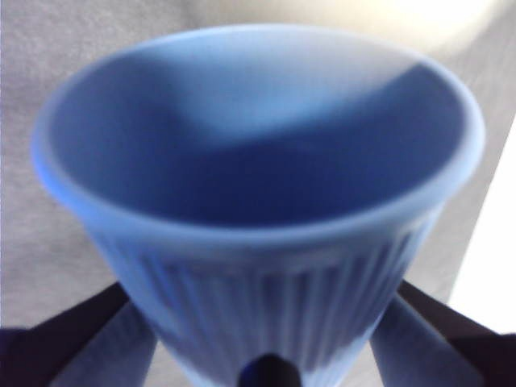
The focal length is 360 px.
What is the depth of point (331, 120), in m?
0.111
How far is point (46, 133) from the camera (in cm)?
6.8
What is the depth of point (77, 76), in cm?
8.3
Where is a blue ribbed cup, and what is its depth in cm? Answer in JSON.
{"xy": [259, 175], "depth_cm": 12.7}
